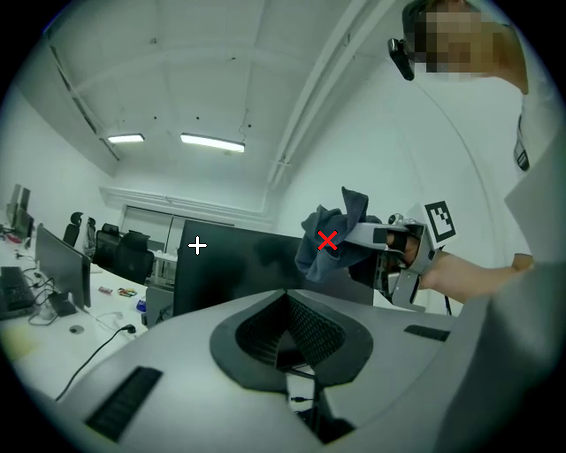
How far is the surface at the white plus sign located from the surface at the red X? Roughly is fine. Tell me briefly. That's roughly 26 centimeters.
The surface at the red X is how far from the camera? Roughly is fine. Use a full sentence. The camera is 15 centimeters from the surface at the red X.
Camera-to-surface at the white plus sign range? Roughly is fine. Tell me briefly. Estimated at 25 centimeters.
